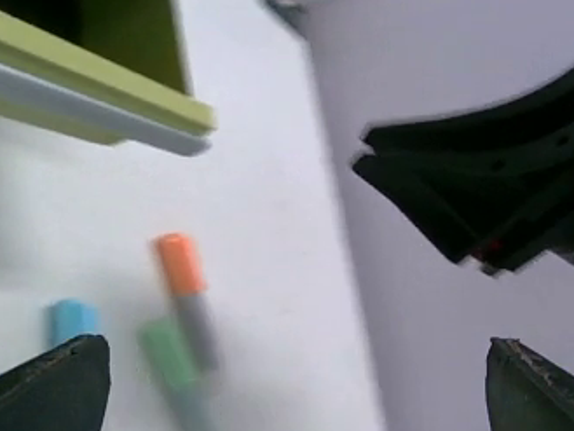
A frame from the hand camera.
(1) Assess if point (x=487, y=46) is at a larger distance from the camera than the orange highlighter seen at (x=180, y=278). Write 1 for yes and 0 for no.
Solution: 1
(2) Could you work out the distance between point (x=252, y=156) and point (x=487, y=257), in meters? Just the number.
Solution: 0.34
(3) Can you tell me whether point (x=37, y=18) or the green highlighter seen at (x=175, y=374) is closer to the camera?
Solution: point (x=37, y=18)
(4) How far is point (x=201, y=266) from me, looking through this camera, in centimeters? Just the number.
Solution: 52
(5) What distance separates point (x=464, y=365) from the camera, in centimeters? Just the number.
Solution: 78
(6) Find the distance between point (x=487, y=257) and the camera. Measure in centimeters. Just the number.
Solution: 35
